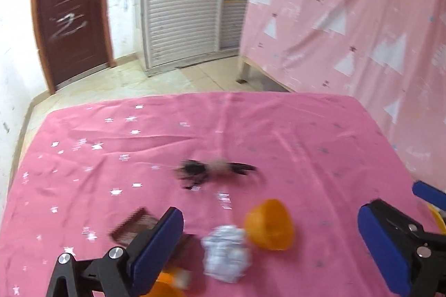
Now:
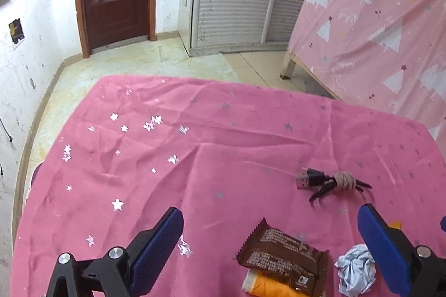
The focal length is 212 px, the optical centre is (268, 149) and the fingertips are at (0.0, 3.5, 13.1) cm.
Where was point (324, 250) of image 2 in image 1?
[191, 234]
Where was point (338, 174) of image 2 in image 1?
[213, 161]
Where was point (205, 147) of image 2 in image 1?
[111, 156]
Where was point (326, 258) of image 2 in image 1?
[193, 242]
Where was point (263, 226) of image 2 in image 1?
[140, 213]
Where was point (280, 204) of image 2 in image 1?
[160, 195]
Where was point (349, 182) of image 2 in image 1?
[222, 167]
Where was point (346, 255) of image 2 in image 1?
[208, 237]
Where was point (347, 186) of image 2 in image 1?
[222, 171]
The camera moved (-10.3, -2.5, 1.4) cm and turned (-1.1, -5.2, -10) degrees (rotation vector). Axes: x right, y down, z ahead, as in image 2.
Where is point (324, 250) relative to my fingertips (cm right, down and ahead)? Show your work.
Same point in image 1: (191, 234)
Lens distortion: too large to triangulate
Estimated depth ≈ 15.5 cm
Right of the camera ≈ 4.5 cm
Down from the camera ≈ 8.3 cm
From the fingertips = (right, down, depth) - fingertips = (4.5, 8.3, 15.5) - (0.0, 3.5, 13.1) = (4.5, 4.8, 2.4) cm
Between the fingers? no
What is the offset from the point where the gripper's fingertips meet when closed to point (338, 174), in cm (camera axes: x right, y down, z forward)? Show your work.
Same point in image 1: (213, 161)
Lens distortion: small
Corrected for the turn = (213, 161) rotated by (1.1, 5.2, 10) degrees = (232, 149)
Parallax in x = 232 - 338 = -106 px
Pixels from centre = 232 - 268 = -36 px
Depth = (focal length × move right - pixels from centre × move ahead) / parallax = (212 × (-10.3) - (-36) × 1.4) / (-106) = (-2183.6 - (-50.4)) / (-106) = -2133.2 / (-106) = 20.1 cm
Right of the camera ≈ 6.8 cm
Down from the camera ≈ 2.5 cm
From the fingertips = (right, down, depth) - fingertips = (6.8, 2.5, 20.1) - (0.0, 3.5, 13.1) = (6.8, -1.0, 7.0) cm
Between the fingers? no
